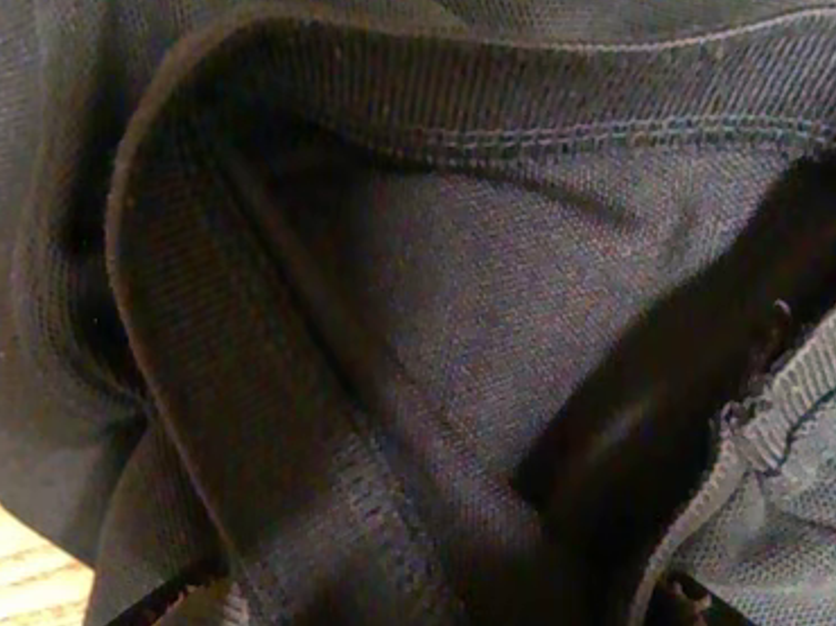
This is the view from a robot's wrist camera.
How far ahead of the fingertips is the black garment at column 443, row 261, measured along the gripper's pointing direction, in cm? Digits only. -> 3.9
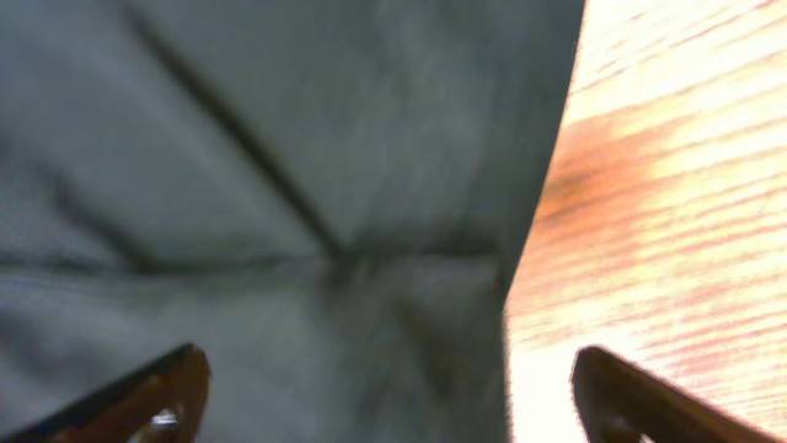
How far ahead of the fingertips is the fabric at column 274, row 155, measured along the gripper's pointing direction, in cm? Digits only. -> 9.1
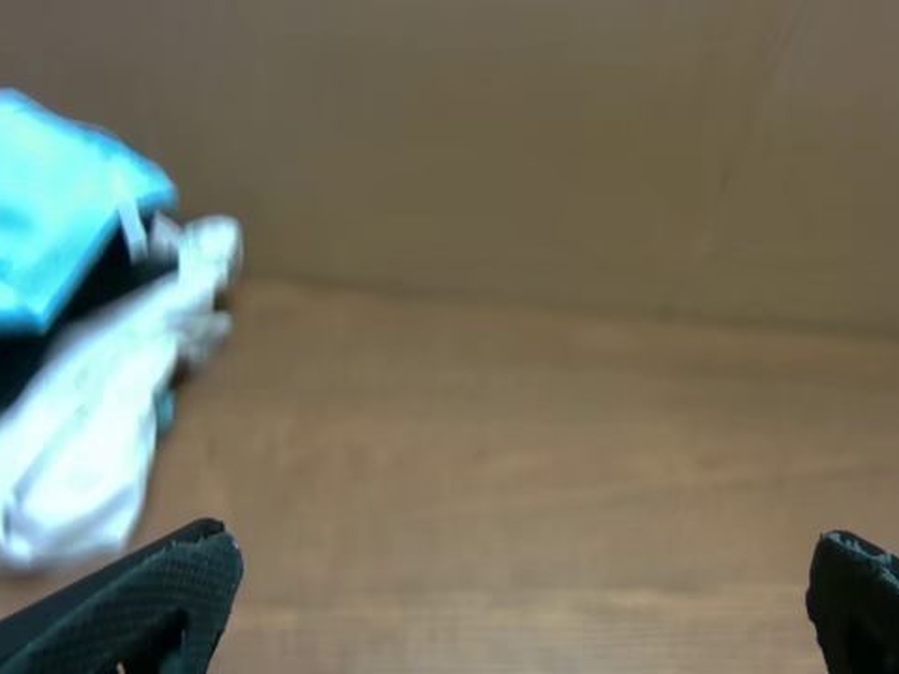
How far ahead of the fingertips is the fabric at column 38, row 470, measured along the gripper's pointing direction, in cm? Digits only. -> 16.8
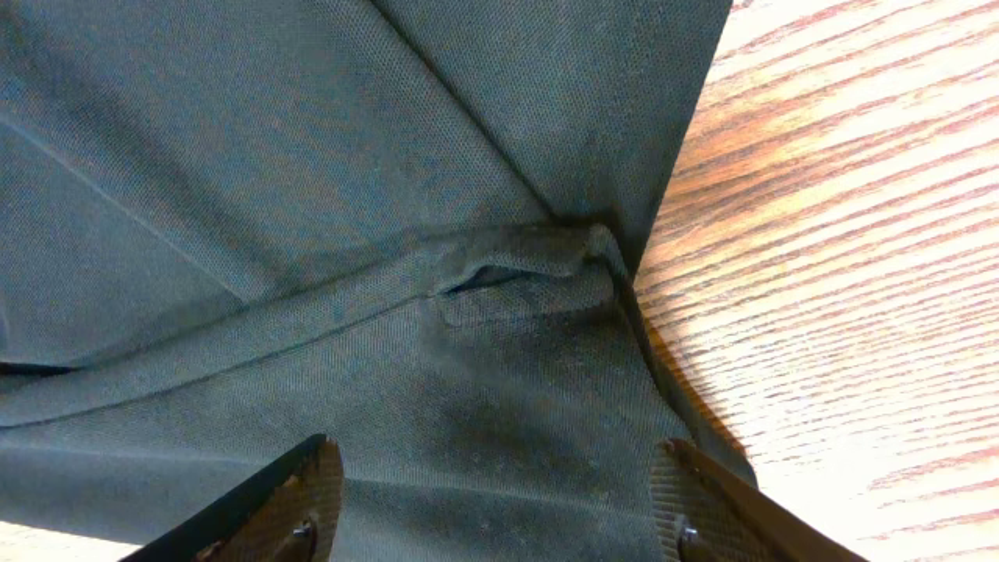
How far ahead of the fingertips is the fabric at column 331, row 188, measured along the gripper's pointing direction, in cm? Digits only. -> 7.5
